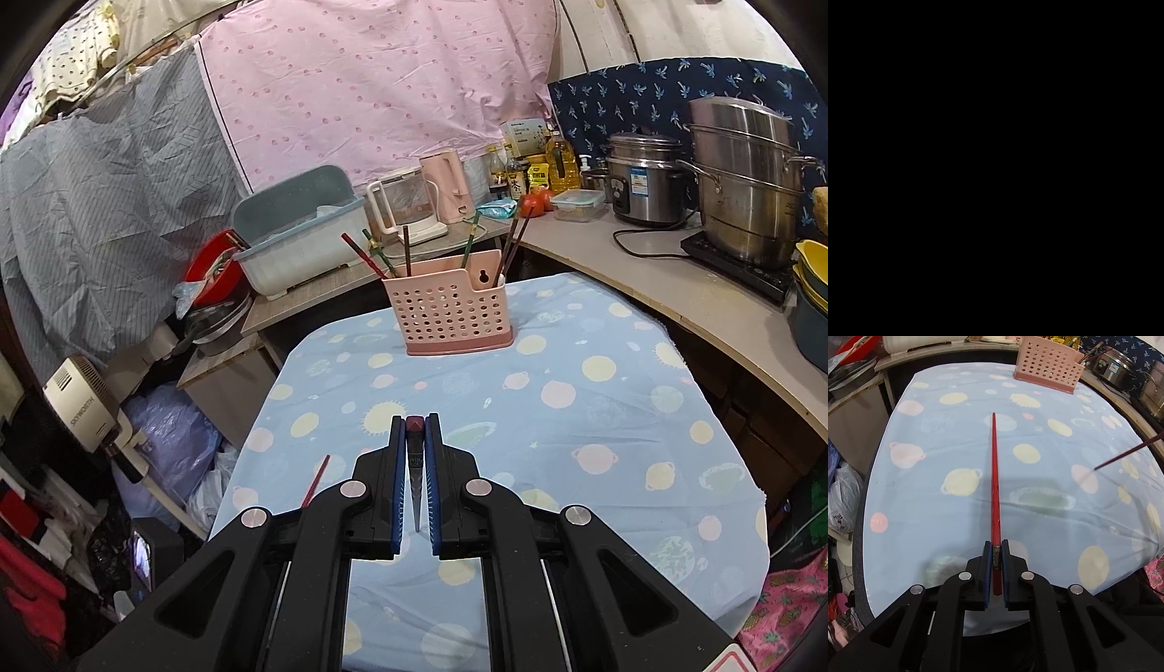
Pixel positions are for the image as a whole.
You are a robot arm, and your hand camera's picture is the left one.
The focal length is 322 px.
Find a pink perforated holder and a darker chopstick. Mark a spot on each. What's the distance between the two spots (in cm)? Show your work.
Pink perforated holder: at (451, 318), depth: about 50.8 cm
Darker chopstick: at (415, 465), depth: about 12.1 cm
Difference across the image: about 10.8 cm
Depth difference = 50.8 - 12.1 = 38.7 cm
Distance = sqrt(difference across the image^2 + depth difference^2) = sqrt(10.8^2 + 38.7^2) = 40.2 cm
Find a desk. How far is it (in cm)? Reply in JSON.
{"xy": [621, 413], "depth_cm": 33.4}
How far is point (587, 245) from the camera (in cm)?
67.8
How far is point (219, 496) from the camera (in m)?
0.896
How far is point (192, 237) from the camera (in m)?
0.933
